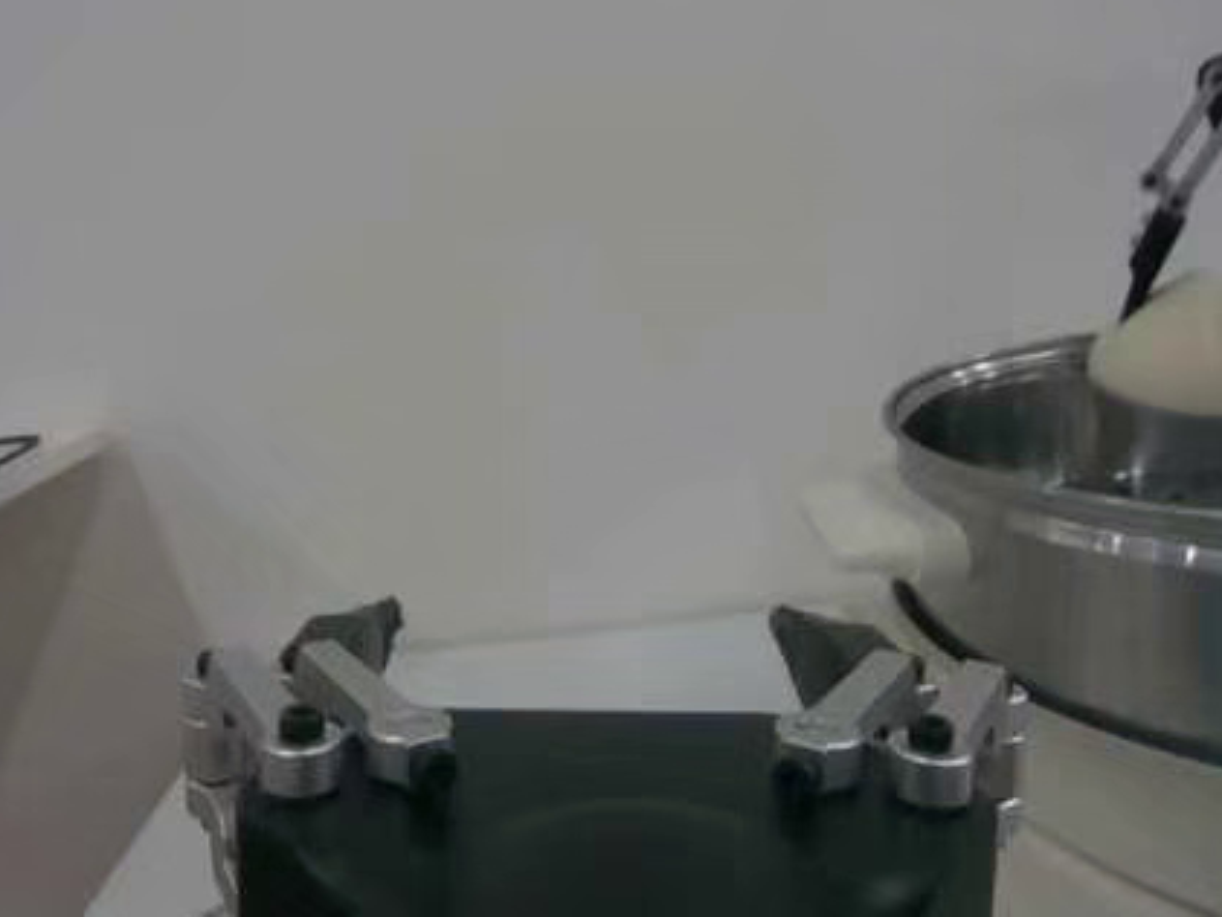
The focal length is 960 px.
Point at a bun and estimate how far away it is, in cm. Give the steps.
Pixel: (1185, 343)
Edges: (1182, 274), (1182, 416)
Size in pixels = 416 − 274 = 142 px
Physical size ≈ 5.9 cm
Distance = focal length × physical size / size in pixels = 960 × 5.9 / 142 = 39.9 cm
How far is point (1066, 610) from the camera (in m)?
0.293
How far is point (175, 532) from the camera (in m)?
0.724
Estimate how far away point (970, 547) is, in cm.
32.5
